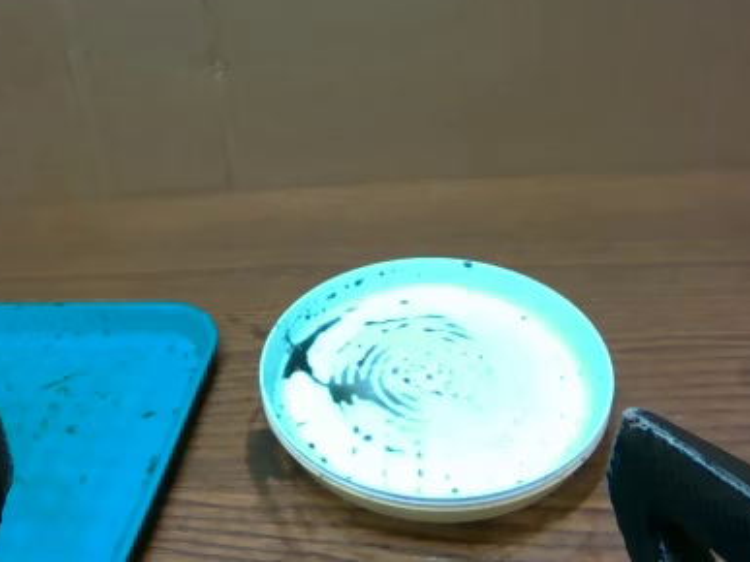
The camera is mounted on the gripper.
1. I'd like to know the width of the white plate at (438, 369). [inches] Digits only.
7.0
